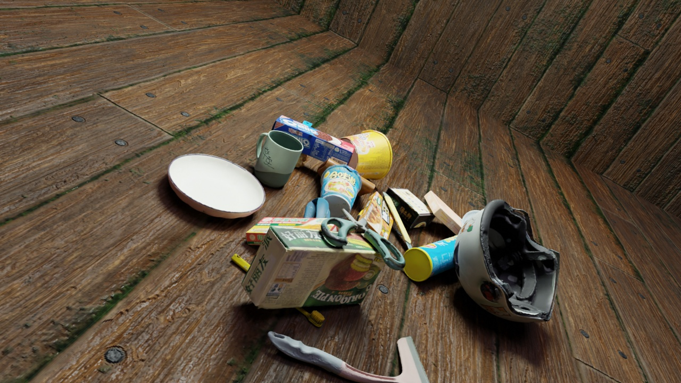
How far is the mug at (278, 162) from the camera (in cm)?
109.6
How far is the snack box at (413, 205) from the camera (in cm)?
124.1
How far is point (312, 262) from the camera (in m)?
0.766
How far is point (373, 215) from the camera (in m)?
1.120
